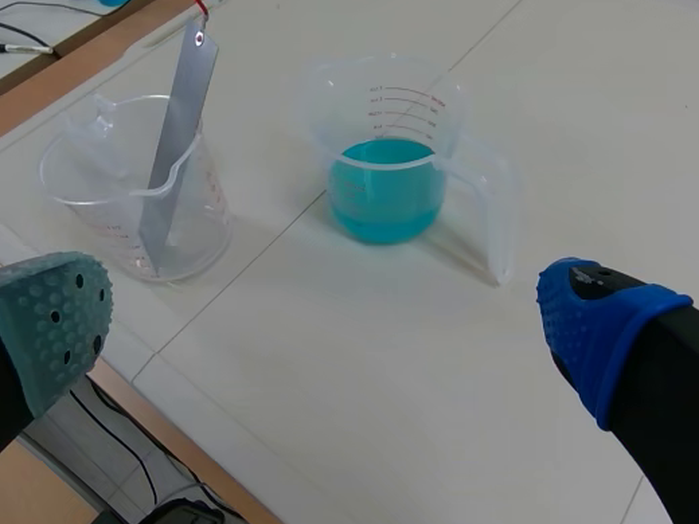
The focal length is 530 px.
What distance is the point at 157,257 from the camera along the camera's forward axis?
318 millimetres

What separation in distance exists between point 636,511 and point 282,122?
13.69 inches

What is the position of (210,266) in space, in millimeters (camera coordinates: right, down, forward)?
(-90, 3, 348)

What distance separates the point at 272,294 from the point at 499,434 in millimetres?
156

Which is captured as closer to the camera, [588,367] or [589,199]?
[588,367]

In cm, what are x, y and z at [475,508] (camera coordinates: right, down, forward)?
(6.0, 11.8, 24.8)

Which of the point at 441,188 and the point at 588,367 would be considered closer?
the point at 588,367

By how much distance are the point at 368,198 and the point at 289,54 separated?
0.770 ft

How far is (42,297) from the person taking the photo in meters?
0.09

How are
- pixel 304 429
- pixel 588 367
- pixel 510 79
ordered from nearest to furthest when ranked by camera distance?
pixel 588 367 → pixel 304 429 → pixel 510 79

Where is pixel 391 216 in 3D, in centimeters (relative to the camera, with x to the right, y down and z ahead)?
(2.5, -2.7, 31.4)

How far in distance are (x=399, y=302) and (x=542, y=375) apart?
91 millimetres

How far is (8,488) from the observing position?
0.50 m

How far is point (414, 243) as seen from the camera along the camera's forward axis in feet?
1.11

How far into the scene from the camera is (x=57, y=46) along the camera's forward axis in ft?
2.94

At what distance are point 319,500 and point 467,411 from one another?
0.09 metres

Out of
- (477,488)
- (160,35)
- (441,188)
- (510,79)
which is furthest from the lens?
(160,35)

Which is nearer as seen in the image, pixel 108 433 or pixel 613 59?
pixel 613 59

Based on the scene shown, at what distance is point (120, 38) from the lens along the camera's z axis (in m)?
0.91

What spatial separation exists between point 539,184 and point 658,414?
299 millimetres

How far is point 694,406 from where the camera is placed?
0.07m

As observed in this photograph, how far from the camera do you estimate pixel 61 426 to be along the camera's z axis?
129.7 centimetres

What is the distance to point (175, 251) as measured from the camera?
1.050 ft
